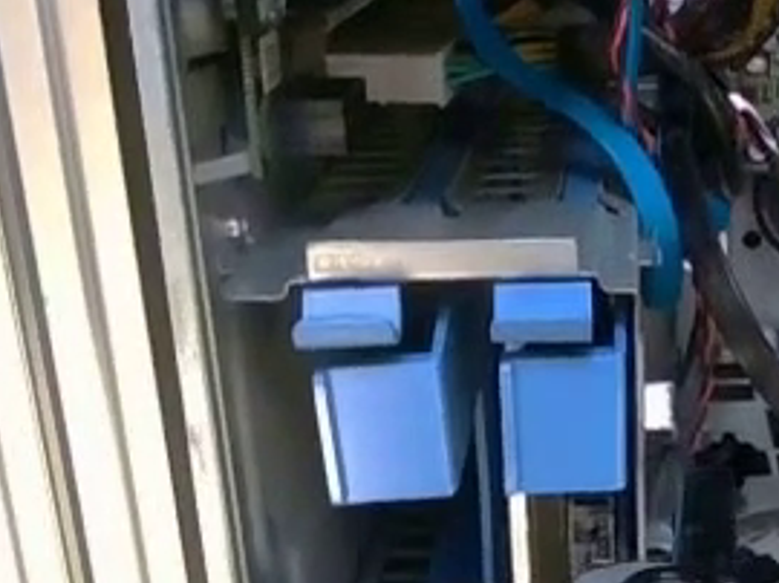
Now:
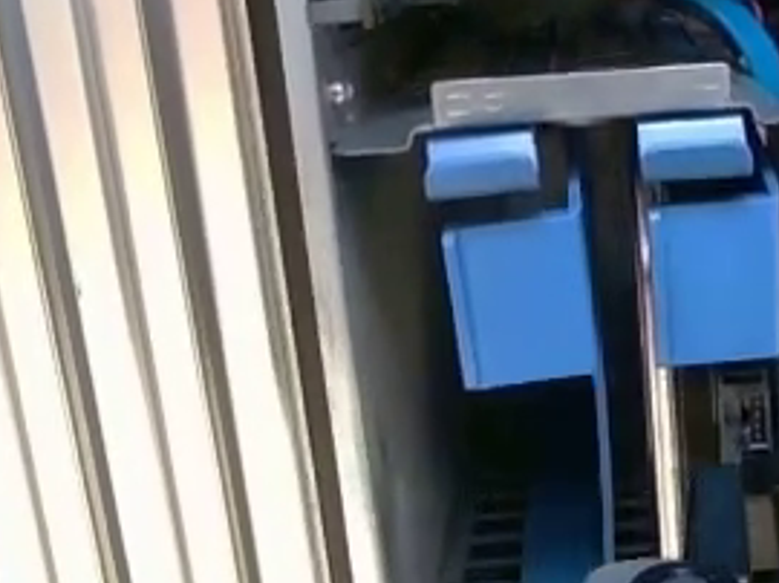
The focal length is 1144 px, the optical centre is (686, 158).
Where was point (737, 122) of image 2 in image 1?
[585, 287]
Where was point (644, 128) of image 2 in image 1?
[500, 289]
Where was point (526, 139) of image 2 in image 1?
[392, 294]
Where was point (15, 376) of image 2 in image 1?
out of view
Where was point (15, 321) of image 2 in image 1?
out of view
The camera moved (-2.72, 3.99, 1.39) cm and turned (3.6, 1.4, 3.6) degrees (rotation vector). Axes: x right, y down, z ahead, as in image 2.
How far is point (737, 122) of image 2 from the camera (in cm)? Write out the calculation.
Match in image 1: (585, 287)
Lens distortion: small
Without the rotation = (585, 287) rotated by (-3.6, -1.4, -3.6) degrees = (566, 368)
Parallax in y = 368 - 122 = 246 px
Pixels from centre = 368 - 158 = 210 px
Depth = (focal length * move down - pixels from centre * move ahead) / parallax = (1144 * 3.99 - 210 * 1.39) / 246 = (4564.56 - 291.9) / 246 = 4272.66 / 246 = 17.4 cm
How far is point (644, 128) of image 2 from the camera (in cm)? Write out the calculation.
Match in image 1: (500, 289)
Lens distortion: small
Without the rotation = (500, 289) rotated by (-3.6, -1.4, -3.6) degrees = (480, 376)
Parallax in y = 376 - 128 = 248 px
Pixels from centre = 376 - 158 = 218 px
Depth = (focal length * move down - pixels from centre * move ahead) / parallax = (1144 * 3.99 - 218 * 1.39) / 248 = (4564.56 - 303.02) / 248 = 4261.54 / 248 = 17.2 cm
